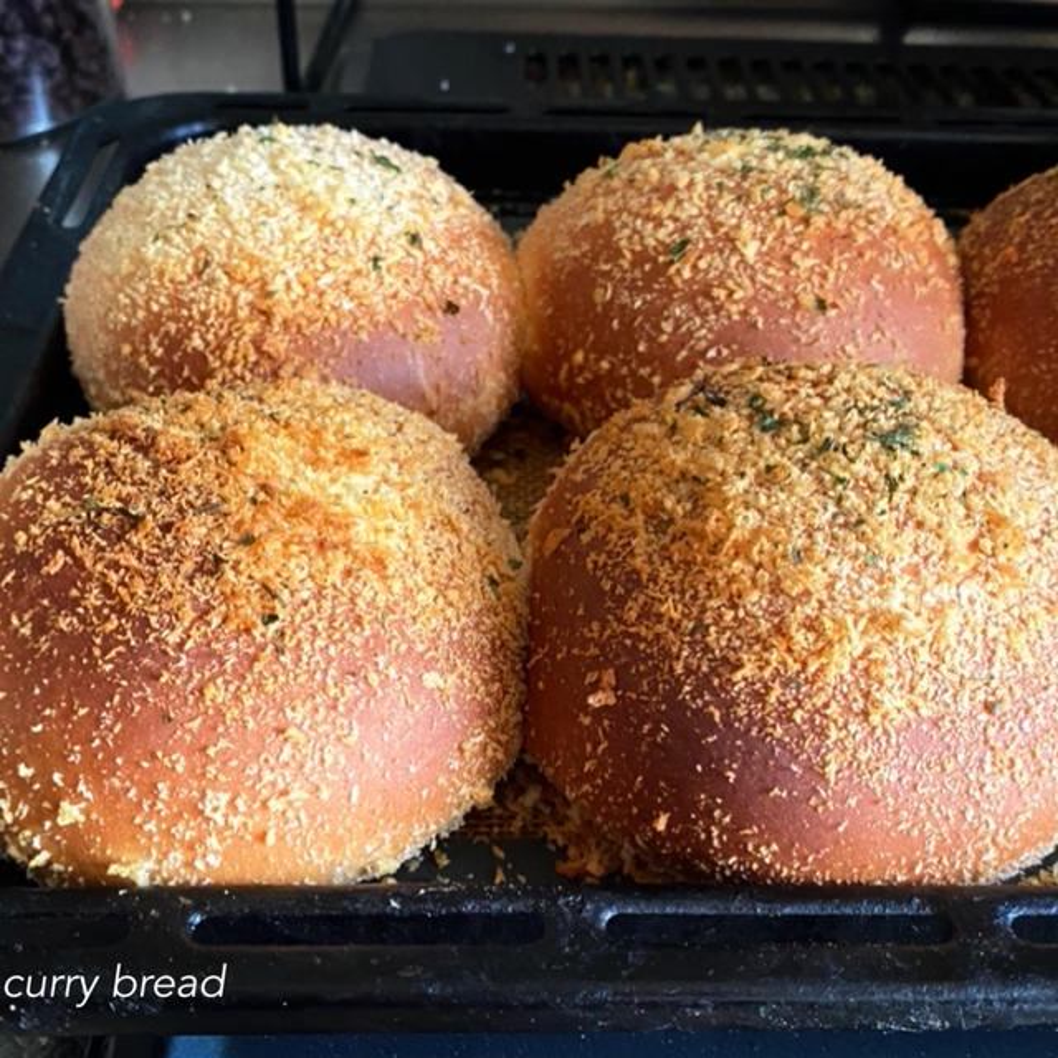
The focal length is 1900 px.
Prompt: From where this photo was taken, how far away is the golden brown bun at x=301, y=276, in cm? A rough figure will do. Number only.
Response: 43

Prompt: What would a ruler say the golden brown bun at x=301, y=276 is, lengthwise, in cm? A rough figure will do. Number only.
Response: 10

